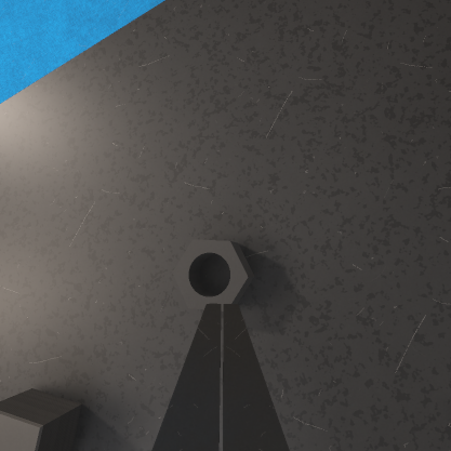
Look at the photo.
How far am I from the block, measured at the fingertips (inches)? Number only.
5.5
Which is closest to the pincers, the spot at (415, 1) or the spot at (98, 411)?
spot at (98, 411)
